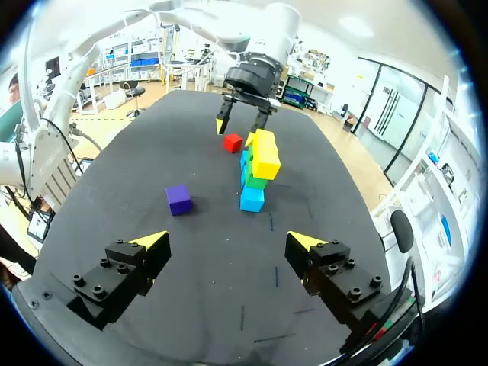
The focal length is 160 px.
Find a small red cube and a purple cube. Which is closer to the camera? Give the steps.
Small red cube: pixel (232, 141), depth ≈ 34.1 cm
Purple cube: pixel (178, 196), depth ≈ 21.1 cm
Compare the depths: 21.1 < 34.1
Closer to the camera: purple cube
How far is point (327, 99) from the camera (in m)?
3.683
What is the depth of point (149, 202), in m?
0.227
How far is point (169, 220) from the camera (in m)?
0.214
